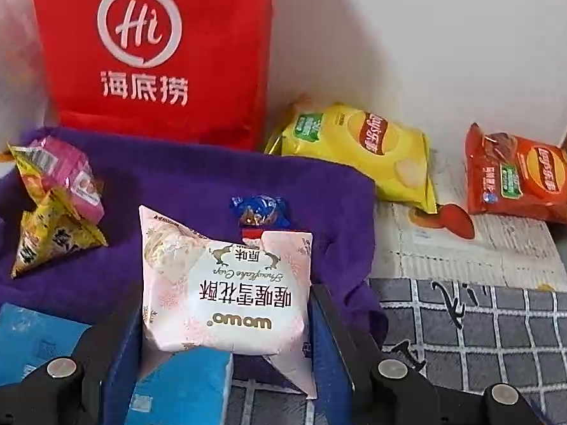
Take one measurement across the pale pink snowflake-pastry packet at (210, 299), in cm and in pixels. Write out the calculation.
Real size ≈ 4.5 cm
Endpoints: (143, 290), (307, 313)
Size in the image = √((307 - 143)² + (313 - 290)²) = 166 px
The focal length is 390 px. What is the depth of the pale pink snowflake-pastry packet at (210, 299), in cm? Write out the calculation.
Distance from the camera = focal length · real size / size in the image = 390 · 4.5 / 166 = 10.6 cm
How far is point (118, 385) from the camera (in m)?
0.078
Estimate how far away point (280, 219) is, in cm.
34.0
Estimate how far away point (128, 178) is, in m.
0.393
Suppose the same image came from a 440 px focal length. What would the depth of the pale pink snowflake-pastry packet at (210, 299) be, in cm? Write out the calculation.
Distance from the camera = focal length · real size / size in the image = 440 · 4.5 / 166 = 11.9 cm
